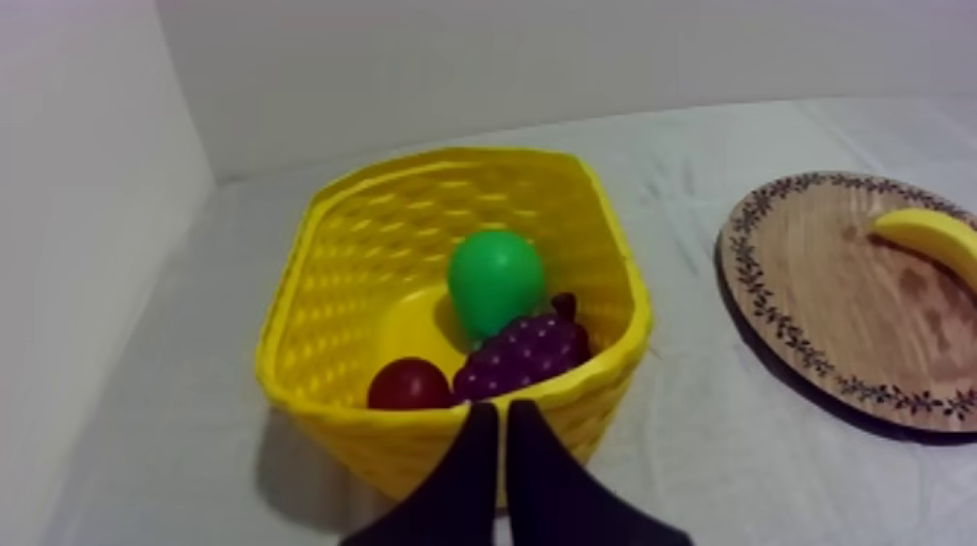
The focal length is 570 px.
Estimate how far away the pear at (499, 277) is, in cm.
38.4
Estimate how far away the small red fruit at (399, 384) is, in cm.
32.6
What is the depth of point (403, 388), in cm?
30.3
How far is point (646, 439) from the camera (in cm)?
31.3
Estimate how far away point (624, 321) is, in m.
0.272
